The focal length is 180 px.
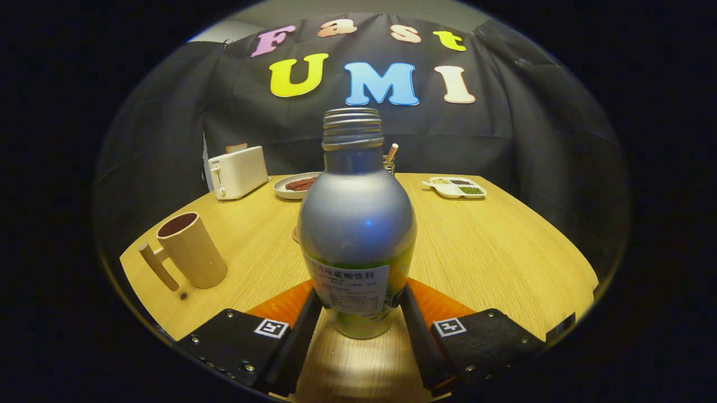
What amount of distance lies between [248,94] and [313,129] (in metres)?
0.52

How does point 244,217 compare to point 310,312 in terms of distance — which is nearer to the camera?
point 310,312

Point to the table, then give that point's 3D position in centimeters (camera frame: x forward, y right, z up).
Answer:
(493, 252), at (22.6, 20.2, -7.7)

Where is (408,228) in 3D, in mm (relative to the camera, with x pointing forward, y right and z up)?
(85, 22, -11)

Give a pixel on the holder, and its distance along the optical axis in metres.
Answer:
(390,164), 0.414 metres

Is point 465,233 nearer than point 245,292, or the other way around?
point 245,292

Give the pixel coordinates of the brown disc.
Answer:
[295, 235]

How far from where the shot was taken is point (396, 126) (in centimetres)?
70.2

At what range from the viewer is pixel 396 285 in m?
0.10

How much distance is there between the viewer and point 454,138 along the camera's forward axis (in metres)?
0.67

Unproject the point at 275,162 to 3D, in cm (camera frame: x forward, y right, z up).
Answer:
(84.8, -45.8, 28.1)

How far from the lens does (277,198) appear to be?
1.562ft

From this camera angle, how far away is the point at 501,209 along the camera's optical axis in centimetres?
35.7

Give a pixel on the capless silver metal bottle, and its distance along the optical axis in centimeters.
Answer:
[357, 223], 7.5 centimeters

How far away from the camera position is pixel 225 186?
1.551 ft

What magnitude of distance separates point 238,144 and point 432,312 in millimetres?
1163

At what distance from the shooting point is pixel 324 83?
652 millimetres

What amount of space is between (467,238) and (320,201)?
0.917 ft

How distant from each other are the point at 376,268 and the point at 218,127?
129.4 centimetres

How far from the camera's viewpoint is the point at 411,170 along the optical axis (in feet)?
2.54

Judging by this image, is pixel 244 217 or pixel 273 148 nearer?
pixel 244 217
